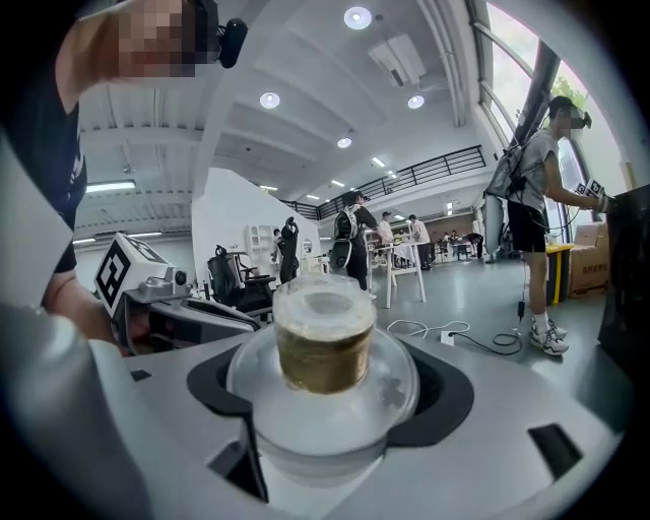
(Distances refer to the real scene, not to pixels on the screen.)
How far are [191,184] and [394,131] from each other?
697.1 centimetres

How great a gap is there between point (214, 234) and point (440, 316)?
164.05 inches

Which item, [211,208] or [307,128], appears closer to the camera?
[211,208]

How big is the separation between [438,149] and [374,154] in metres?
2.681

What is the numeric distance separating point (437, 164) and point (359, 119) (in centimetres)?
331.3

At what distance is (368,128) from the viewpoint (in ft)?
16.310

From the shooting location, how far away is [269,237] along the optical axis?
4481mm

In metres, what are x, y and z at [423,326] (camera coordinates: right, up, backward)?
(0.918, -0.607, -1.190)

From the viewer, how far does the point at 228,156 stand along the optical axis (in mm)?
5450

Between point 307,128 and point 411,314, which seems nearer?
point 411,314

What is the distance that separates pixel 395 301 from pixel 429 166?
5.343 metres

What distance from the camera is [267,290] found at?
1115mm

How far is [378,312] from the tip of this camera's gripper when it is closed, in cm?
185.9

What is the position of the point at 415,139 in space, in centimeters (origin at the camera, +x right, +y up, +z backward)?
(354.1, 456.6, -438.9)

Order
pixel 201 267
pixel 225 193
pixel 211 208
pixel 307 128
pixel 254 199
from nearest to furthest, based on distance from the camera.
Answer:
pixel 201 267, pixel 211 208, pixel 225 193, pixel 254 199, pixel 307 128

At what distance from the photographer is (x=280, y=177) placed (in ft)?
25.916

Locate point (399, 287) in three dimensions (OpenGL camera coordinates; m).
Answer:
(1.429, -0.517, -2.641)

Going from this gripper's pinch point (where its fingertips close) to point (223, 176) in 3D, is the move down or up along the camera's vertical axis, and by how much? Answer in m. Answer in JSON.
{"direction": "up", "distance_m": 2.315}

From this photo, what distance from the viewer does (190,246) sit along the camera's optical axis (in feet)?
14.639

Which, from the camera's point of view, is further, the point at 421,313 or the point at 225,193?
the point at 225,193

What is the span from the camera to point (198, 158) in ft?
5.201

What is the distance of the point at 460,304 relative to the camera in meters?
1.378

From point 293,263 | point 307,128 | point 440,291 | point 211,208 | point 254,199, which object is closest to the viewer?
point 293,263

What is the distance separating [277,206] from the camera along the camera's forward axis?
4.893 metres

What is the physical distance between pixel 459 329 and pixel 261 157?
8390mm

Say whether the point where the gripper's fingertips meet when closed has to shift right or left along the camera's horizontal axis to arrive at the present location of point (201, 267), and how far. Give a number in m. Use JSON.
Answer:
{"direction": "left", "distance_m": 2.410}

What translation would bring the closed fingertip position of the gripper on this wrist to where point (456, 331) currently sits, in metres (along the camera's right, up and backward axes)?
(1.090, -0.526, -0.831)
